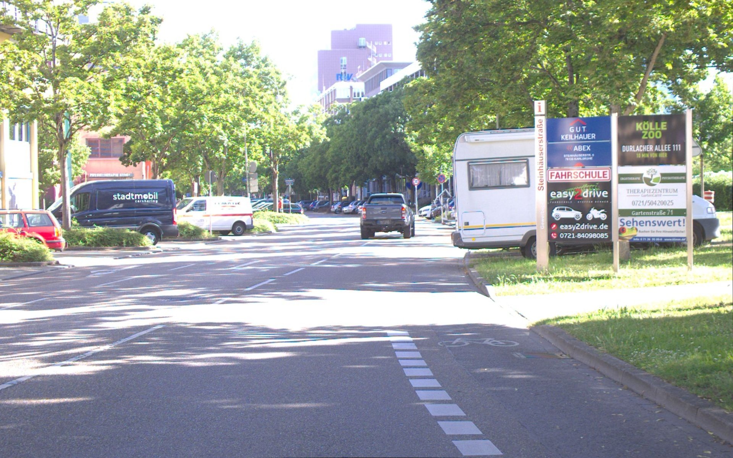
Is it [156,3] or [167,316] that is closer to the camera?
[167,316]

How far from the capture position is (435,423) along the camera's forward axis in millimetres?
9199

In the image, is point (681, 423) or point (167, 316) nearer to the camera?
point (681, 423)

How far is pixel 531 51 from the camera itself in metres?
34.2

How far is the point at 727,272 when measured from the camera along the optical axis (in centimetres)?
2259

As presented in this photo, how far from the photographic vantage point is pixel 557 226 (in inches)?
945

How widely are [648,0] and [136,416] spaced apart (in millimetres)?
9807

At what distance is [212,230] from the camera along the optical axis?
57035 mm

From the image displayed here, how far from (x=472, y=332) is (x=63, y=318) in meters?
6.05

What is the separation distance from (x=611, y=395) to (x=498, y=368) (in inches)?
72.0

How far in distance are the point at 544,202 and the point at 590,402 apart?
18.8 m

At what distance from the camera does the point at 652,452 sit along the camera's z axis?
8.09 meters

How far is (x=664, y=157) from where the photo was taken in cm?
2310

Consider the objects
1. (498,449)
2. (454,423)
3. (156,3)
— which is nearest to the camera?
(498,449)

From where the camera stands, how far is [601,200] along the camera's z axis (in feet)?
77.7

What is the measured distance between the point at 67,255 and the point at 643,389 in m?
27.1

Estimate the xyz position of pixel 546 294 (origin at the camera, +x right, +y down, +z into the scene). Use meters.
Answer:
(2.90, 1.11, 20.84)

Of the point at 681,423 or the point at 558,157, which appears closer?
the point at 681,423

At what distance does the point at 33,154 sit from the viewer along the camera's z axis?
60.1m

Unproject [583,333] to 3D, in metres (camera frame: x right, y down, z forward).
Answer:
(2.34, 1.16, 13.94)

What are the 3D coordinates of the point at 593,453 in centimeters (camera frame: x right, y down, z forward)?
(143, 142, 813)

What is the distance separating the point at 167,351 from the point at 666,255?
646 inches

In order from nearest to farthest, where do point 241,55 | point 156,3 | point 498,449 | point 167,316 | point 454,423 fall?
point 498,449 → point 454,423 → point 167,316 → point 156,3 → point 241,55
